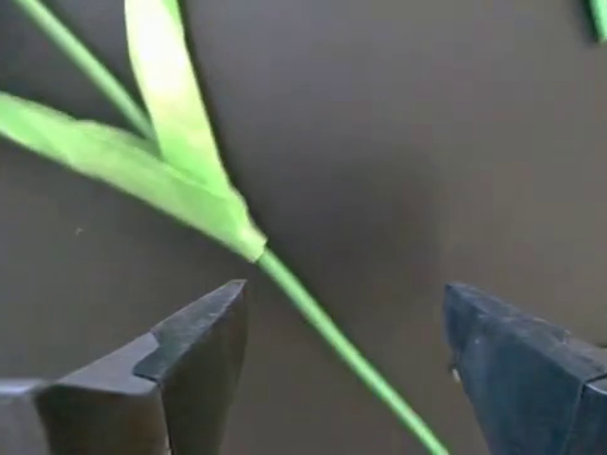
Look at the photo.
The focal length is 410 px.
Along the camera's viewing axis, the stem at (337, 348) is 15.7 centimeters out.
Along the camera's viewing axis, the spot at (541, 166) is 14.8 centimeters out.
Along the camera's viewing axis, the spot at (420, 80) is 13.9 centimeters out.
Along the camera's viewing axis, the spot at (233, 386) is 9.2 centimeters out.
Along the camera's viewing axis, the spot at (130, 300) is 14.8 centimeters out.
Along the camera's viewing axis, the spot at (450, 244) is 15.3 centimeters out.
